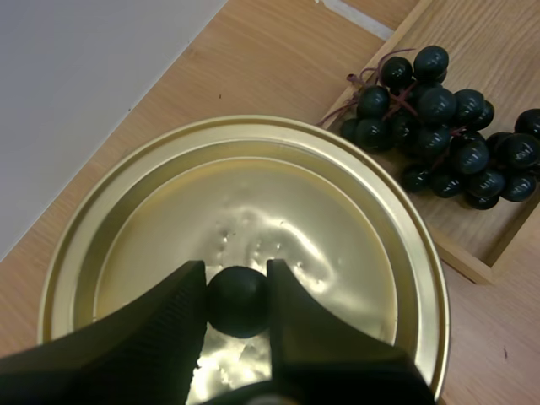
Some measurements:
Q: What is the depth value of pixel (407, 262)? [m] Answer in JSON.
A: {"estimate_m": 0.161}
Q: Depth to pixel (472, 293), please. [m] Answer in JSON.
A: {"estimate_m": 0.234}
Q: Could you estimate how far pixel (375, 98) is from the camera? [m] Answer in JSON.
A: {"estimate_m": 0.215}
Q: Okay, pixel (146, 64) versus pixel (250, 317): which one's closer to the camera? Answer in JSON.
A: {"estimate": "pixel (250, 317)"}
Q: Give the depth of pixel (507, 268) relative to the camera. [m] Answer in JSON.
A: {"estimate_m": 0.235}
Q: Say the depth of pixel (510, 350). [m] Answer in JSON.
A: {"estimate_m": 0.224}
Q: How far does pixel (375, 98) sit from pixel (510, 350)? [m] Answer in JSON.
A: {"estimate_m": 0.196}
